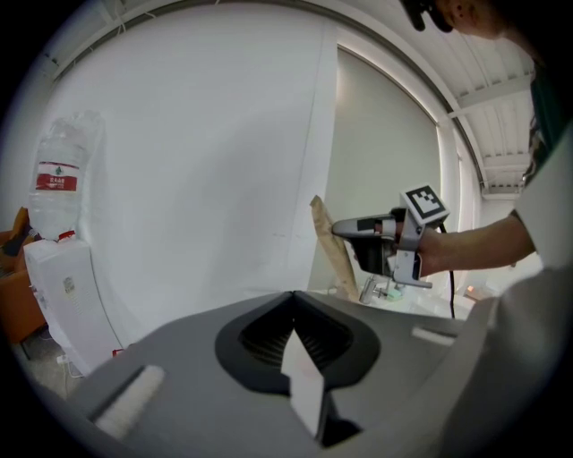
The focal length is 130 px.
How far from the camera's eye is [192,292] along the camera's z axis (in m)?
0.376

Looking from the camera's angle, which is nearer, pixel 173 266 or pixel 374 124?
pixel 173 266

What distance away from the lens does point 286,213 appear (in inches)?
16.50

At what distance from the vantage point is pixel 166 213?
34.0 centimetres

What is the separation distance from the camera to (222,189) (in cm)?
37.2

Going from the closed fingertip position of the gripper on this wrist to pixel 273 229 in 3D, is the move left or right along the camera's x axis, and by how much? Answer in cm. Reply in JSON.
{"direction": "left", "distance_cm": 5.2}

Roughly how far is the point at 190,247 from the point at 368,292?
669 mm

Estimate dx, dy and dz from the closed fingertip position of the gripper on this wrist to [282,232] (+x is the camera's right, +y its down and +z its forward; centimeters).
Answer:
(-2.5, -4.0, 31.3)

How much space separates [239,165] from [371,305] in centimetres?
71.3

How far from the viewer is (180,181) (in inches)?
13.42

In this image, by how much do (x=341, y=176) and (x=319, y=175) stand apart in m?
0.268

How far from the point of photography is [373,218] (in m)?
0.193

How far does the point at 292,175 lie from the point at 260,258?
0.918 ft

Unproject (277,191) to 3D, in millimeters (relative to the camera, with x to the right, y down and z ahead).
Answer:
(-33, -111, 407)

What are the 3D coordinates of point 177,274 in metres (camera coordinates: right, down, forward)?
(-0.365, 0.154, 0.362)

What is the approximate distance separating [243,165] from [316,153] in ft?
0.809

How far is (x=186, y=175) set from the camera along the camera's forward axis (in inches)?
13.54

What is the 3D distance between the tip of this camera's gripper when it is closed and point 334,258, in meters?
0.149

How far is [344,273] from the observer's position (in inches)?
9.35

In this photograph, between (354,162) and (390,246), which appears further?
(354,162)

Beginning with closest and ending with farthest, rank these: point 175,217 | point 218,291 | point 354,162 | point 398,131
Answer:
point 175,217
point 218,291
point 354,162
point 398,131

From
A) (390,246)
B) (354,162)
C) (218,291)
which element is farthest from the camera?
(354,162)

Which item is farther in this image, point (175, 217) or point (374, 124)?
point (374, 124)

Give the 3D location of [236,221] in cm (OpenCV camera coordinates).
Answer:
(-15.3, -1.9, 39.0)

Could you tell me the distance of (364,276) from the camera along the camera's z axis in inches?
28.35

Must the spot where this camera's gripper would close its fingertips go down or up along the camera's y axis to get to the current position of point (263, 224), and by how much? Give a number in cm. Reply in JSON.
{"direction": "up", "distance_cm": 6.5}

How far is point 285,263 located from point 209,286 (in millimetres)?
263
